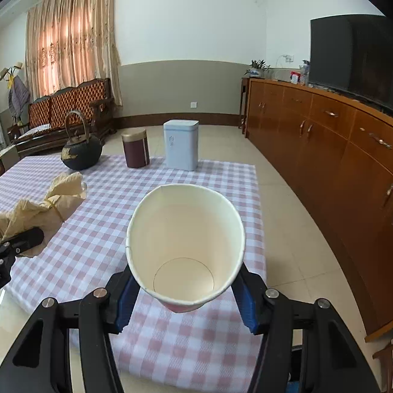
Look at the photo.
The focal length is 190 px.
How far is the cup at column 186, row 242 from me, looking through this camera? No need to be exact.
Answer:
130 mm
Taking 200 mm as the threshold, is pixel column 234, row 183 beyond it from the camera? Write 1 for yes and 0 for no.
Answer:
1
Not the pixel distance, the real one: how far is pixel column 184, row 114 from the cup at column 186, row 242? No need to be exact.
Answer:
2617 mm
